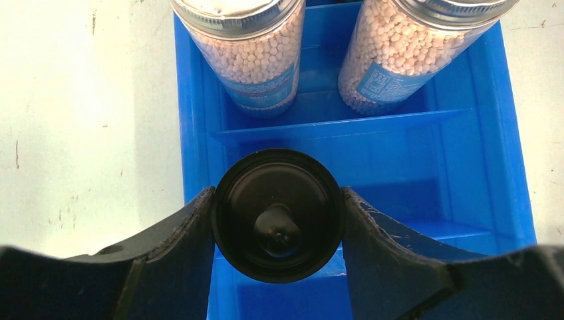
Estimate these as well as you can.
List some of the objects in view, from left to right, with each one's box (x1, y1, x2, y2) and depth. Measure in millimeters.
- jar of beige pellets: [170, 0, 305, 118], 125 mm
- blue plastic tray: [175, 0, 535, 320], 230 mm
- jar of beige pellets: [339, 0, 518, 115], 140 mm

